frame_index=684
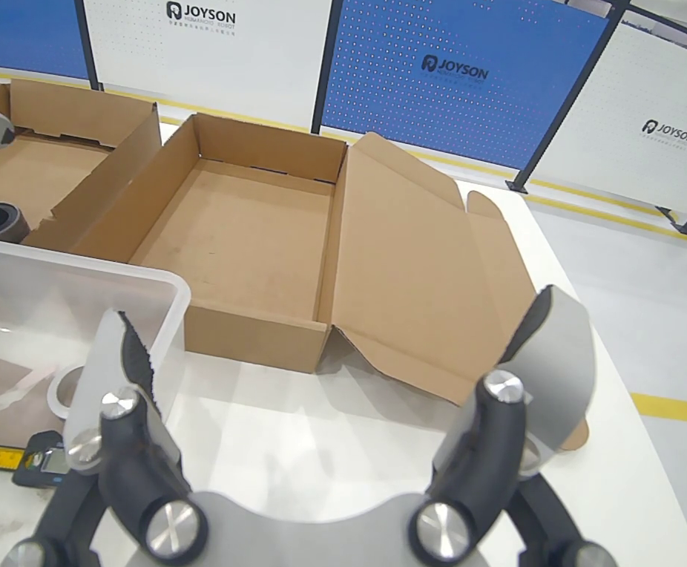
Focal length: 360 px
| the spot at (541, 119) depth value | 2.26 m. |
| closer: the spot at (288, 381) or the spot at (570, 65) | The spot at (288, 381). |
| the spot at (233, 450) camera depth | 0.25 m. |
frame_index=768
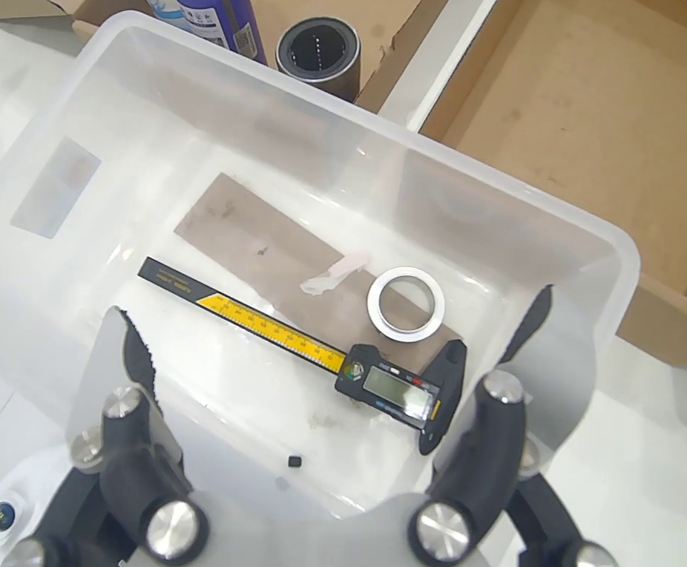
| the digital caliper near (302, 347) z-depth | 0.23 m. |
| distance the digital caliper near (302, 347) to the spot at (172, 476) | 0.16 m. |
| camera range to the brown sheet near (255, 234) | 0.26 m. |
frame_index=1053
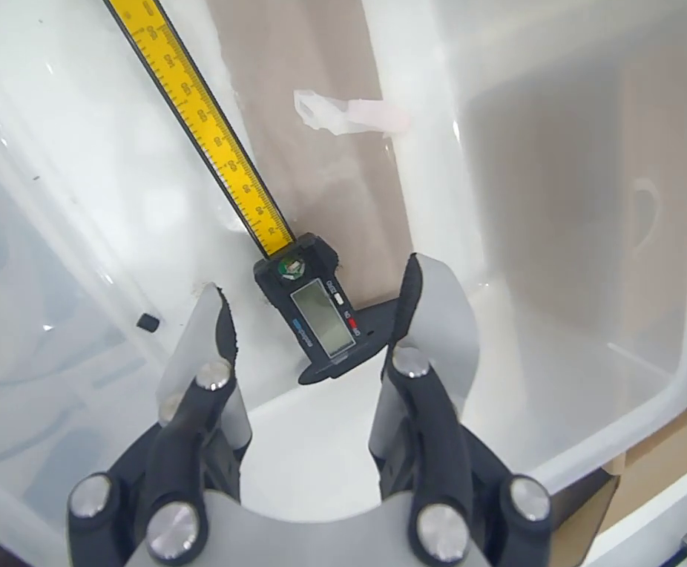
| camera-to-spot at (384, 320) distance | 0.18 m. |
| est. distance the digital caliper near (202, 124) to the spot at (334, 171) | 0.06 m. |
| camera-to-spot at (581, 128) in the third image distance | 0.12 m. |
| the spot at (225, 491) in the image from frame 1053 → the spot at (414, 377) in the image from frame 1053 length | 0.05 m. |
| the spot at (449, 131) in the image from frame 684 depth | 2.35 m. |
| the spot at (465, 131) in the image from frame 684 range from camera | 2.34 m. |
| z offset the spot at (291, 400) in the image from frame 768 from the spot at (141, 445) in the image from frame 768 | 0.16 m. |
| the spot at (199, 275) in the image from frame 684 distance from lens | 0.35 m. |
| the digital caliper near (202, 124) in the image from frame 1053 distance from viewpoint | 0.13 m. |
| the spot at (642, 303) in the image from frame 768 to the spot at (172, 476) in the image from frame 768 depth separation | 0.13 m. |
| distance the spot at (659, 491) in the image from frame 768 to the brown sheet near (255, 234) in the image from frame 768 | 0.31 m. |
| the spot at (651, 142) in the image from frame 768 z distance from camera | 0.27 m. |
